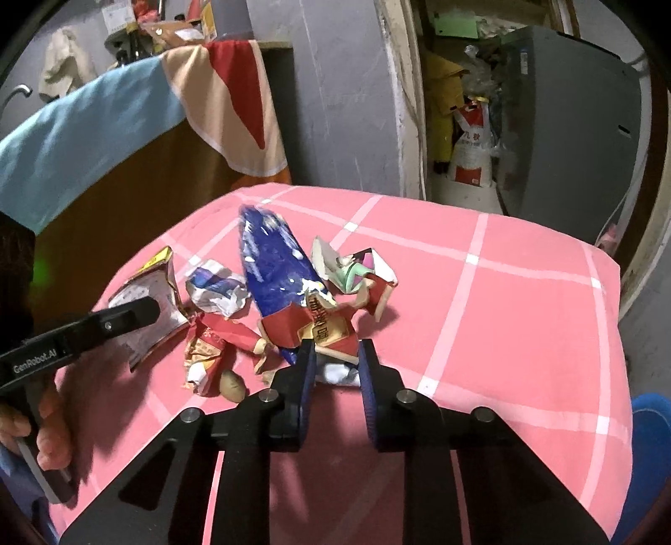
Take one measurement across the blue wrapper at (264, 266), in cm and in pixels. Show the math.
True size ≈ 4.2 cm
Opposite edges: (246, 278), (299, 245)
Size in pixels = √((299 − 246)² + (278 − 245)²) = 62 px
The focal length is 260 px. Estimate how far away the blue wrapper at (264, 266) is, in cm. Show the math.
Depth = focal length × true size ÷ size in pixels = 260 × 4.2 ÷ 62 = 17.6 cm
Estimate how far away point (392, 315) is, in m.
0.155
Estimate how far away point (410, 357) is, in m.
0.132
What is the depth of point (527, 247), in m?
0.164
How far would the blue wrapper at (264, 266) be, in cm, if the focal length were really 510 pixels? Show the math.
Depth = focal length × true size ÷ size in pixels = 510 × 4.2 ÷ 62 = 34.5 cm
